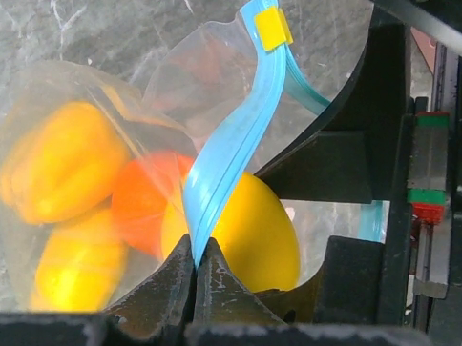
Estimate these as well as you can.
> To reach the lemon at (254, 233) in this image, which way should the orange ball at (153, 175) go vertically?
Down
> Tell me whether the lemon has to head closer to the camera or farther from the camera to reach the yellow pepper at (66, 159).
Farther
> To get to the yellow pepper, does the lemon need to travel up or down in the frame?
Up
